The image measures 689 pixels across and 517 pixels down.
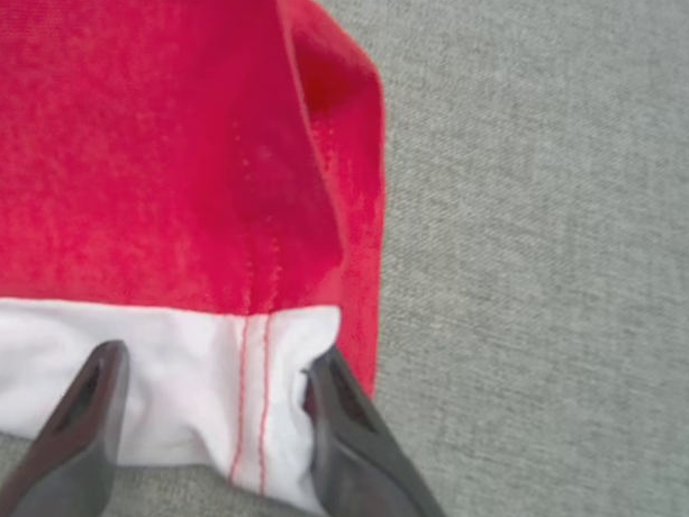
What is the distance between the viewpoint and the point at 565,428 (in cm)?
11.6

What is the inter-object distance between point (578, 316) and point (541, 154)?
0.038m

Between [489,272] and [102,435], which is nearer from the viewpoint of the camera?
[102,435]

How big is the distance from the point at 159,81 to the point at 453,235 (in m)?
0.071

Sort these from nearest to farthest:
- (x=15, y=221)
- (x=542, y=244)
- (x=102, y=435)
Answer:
(x=102, y=435), (x=15, y=221), (x=542, y=244)

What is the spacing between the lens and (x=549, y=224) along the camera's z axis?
0.439 ft

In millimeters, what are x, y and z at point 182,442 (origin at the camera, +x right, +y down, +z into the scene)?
(-29, 33, 95)

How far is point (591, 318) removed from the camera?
12.8 centimetres

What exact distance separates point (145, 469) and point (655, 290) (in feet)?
0.368

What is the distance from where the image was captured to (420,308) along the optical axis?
0.116 m

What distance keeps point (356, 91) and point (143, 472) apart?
3.51 inches

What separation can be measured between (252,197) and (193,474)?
54 millimetres

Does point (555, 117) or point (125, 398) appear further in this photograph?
point (555, 117)

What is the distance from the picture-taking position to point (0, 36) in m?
0.105

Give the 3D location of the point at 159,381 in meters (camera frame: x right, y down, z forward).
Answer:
(-0.033, 0.023, 0.096)

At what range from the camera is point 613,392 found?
0.123 metres

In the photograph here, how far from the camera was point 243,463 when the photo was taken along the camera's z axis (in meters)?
0.096

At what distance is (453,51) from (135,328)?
0.341 feet

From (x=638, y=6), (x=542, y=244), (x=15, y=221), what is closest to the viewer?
(x=15, y=221)

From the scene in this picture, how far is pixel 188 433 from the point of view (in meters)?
0.096

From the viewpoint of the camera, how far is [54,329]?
3.70 inches

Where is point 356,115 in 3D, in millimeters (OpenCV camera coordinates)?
(2, -31, 124)

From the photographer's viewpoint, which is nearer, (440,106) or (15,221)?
(15,221)
